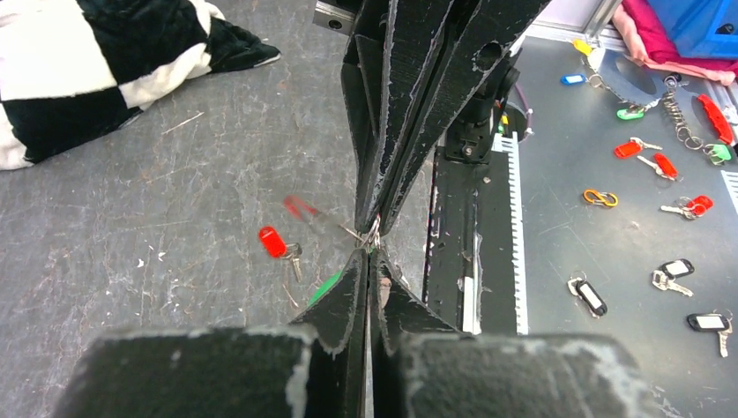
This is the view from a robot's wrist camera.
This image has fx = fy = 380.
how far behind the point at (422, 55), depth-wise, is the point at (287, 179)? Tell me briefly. Relative to the point at (422, 55), the point at (287, 179) is further back by 424 millimetres.
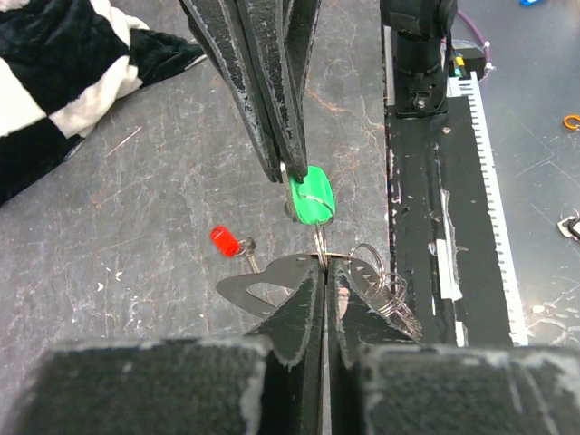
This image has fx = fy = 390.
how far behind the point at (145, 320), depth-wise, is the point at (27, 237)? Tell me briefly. Relative to the point at (145, 320), the point at (27, 237) is further back by 97 millimetres.
